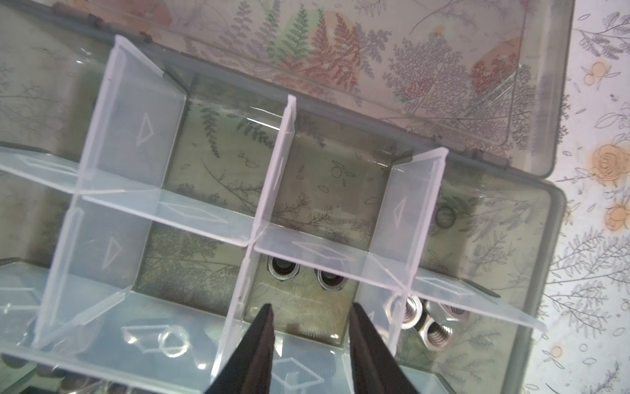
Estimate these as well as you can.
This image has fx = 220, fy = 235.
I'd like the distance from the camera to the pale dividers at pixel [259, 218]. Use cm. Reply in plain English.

In this image, the depth of the pale dividers at pixel [259, 218] is roughly 9.5cm.

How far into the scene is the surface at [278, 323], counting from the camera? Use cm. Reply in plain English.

The surface at [278, 323] has a depth from the camera of 15.3cm.

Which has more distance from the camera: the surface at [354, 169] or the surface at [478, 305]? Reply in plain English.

Of the surface at [478, 305] and the surface at [354, 169], the more distant from the viewpoint is the surface at [354, 169].

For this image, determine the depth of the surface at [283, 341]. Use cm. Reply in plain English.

The depth of the surface at [283, 341] is 14.2cm.

